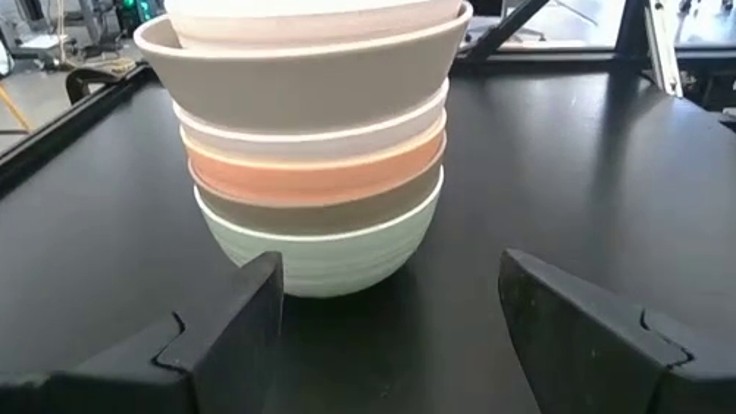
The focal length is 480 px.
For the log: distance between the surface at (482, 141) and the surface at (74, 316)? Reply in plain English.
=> 39 cm
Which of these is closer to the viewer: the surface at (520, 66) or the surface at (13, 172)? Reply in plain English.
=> It's the surface at (13, 172).
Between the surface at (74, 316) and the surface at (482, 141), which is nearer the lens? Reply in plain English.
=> That would be the surface at (74, 316).
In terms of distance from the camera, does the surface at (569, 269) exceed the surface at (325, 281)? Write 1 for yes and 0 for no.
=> 1
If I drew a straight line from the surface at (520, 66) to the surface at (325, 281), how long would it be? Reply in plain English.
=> Close to 58 cm.
